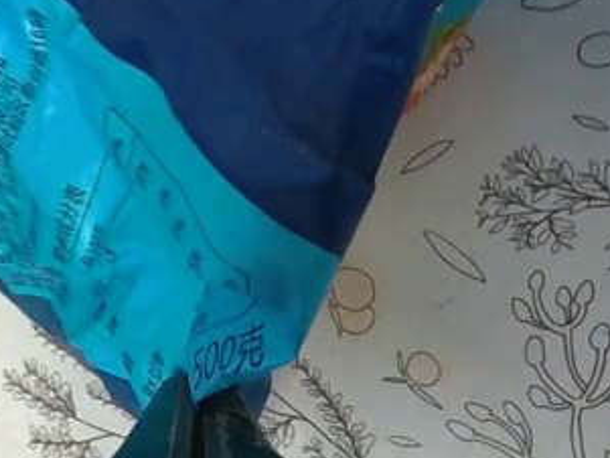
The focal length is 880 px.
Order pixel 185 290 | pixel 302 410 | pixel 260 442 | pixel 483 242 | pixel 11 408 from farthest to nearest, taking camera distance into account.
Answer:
pixel 11 408 → pixel 302 410 → pixel 483 242 → pixel 185 290 → pixel 260 442

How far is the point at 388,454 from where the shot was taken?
175 mm

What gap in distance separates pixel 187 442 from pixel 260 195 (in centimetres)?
3.7

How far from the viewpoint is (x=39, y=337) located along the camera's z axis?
215 millimetres

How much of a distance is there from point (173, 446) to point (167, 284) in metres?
0.039

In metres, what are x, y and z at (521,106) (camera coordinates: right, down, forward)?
(0.036, -0.020, 0.154)

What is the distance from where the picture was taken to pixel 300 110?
0.123 metres

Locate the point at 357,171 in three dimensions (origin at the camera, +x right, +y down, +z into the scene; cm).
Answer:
(0.7, -0.8, 12.5)

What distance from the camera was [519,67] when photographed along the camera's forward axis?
0.153 meters

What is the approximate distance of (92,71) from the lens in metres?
0.135

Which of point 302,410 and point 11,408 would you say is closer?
point 302,410

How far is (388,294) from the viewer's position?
6.69 inches

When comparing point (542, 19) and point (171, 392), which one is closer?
point (171, 392)

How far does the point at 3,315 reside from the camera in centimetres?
22.0

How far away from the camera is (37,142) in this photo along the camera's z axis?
145 millimetres

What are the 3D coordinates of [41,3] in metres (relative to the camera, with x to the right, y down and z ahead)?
(-0.042, -0.036, 0.137)

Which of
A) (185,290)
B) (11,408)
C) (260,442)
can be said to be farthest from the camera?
(11,408)

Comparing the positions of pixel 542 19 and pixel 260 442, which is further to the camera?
pixel 542 19

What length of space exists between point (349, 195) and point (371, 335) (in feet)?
0.176

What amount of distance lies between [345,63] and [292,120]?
10 millimetres

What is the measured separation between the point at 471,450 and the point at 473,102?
0.210 ft

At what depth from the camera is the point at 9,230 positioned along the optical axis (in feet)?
0.516
